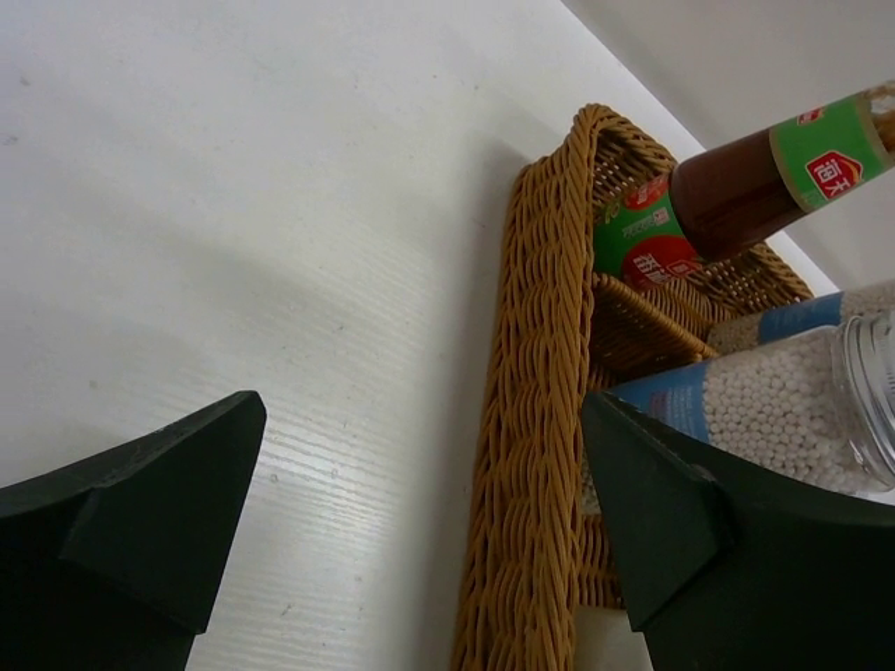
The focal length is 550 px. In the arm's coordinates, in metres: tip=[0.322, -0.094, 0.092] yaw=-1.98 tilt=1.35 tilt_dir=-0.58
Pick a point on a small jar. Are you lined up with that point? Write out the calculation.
Small jar: pixel (800, 406)
Where the gripper would land if it went straight down: (296, 454)
Error right in the image ~ 0.118 m
Error up in the image ~ 0.007 m
Image right, in the arm's axes = (cos(yaw), sin(yaw)) = (cos(-1.98), sin(-1.98)) = (-0.398, -0.917)
Image up, in the arm's axes = (-sin(yaw), cos(yaw)) = (0.917, -0.398)
Move = error right * image right + error up * image up = 0.118 * (-0.398, -0.917) + 0.007 * (0.917, -0.398) = (-0.041, -0.111) m
New position = tip + move = (0.322, -0.094) + (-0.041, -0.111) = (0.281, -0.205) m
Length of the move = sqrt((-0.041)**2 + (-0.111)**2) = 0.118 m
Lined up (within 0.02 m)? 0.118 >= 0.02, so no
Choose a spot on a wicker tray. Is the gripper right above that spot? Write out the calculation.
Wicker tray: pixel (539, 559)
Where the gripper would land if it went straight down: (296, 454)
Error right in the image ~ 0.075 m
Error up in the image ~ -0.038 m
Image right, in the arm's axes = (cos(yaw), sin(yaw)) = (cos(-1.98), sin(-1.98)) = (-0.398, -0.917)
Image up, in the arm's axes = (-sin(yaw), cos(yaw)) = (0.917, -0.398)
Move = error right * image right + error up * image up = 0.075 * (-0.398, -0.917) + (-0.038) * (0.917, -0.398) = (-0.065, -0.054) m
New position = tip + move = (0.322, -0.094) + (-0.065, -0.054) = (0.257, -0.148) m
Length of the move = sqrt((-0.065)**2 + (-0.054)**2) = 0.085 m
Lined up (within 0.02 m)? 0.085 >= 0.02, so no
